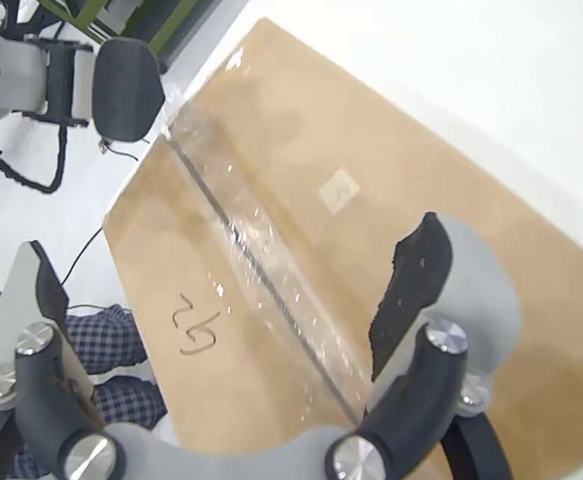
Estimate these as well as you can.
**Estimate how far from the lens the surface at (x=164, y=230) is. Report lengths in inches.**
Depth: 10.7 inches.

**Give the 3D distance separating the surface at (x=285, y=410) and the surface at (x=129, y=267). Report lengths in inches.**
They're about 6.9 inches apart.

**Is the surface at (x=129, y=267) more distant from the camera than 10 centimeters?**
yes

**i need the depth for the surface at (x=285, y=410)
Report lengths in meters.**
0.199 meters, roughly.

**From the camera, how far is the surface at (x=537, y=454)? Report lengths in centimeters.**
Its depth is about 14.3 centimeters.

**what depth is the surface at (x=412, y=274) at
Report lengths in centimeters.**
I'd estimate 9.6 centimeters.

